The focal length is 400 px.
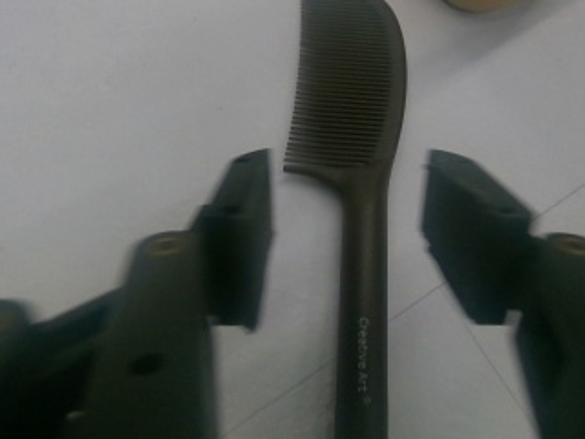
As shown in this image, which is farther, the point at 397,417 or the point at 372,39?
the point at 372,39

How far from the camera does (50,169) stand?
170 millimetres

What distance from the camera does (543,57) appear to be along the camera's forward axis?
19.7cm

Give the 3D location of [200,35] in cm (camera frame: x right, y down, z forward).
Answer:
(-4.3, -8.7, 19.0)

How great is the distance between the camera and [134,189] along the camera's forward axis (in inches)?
6.67

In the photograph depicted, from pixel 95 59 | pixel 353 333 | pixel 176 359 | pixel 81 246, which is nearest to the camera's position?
pixel 176 359

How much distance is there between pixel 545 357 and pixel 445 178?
46mm

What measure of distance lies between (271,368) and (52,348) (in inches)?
3.81

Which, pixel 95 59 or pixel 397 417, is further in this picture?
pixel 95 59

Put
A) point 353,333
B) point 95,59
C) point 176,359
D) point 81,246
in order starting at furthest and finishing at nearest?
point 95,59
point 81,246
point 353,333
point 176,359

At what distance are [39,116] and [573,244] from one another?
19.8 centimetres

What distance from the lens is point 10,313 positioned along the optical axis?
0.07 m

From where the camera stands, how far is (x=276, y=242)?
167mm

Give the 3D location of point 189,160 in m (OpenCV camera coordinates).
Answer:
(-0.044, -0.026, 0.174)

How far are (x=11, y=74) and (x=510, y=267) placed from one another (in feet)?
0.68

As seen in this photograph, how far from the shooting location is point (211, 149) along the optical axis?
176 mm

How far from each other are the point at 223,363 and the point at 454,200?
0.352ft

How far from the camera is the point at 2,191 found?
166 mm

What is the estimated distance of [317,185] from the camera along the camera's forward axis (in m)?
0.17

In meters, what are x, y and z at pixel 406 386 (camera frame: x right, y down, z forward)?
(0.045, 0.066, 0.154)

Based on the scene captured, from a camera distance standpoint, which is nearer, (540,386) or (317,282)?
(540,386)

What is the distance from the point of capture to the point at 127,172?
0.561 feet

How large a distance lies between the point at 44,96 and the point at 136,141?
1.75 inches
